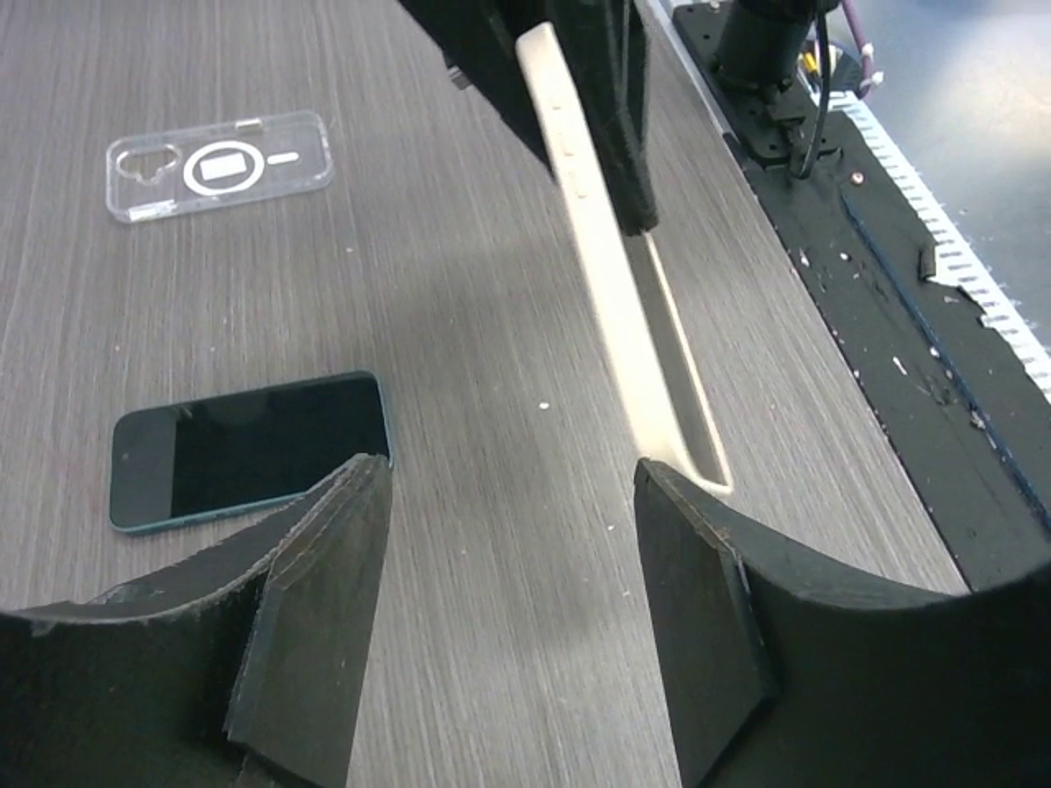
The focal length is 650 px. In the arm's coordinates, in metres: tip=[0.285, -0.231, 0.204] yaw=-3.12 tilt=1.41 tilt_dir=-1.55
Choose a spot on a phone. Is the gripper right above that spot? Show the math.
Phone: at (199, 460)
Going straight down, the gripper lands at: (521, 632)
Gap right in the picture ≈ -0.172 m
Gap up in the picture ≈ 0.088 m
Picture right, in the arm's axes = (cos(yaw), sin(yaw)) = (cos(-3.12), sin(-3.12)) = (-1.000, -0.022)
Picture up, in the arm's axes = (-sin(yaw), cos(yaw)) = (0.022, -1.000)
Move = gap right * picture right + gap up * picture up = -0.172 * (-1.000, -0.022) + 0.088 * (0.022, -1.000) = (0.174, -0.084) m
New position = tip + move = (0.285, -0.231) + (0.174, -0.084) = (0.459, -0.315) m
Distance to move = sqrt(0.174^2 + (-0.084)^2) = 0.193 m
Lined up (within 0.02 m)? 0.193 >= 0.02, so no
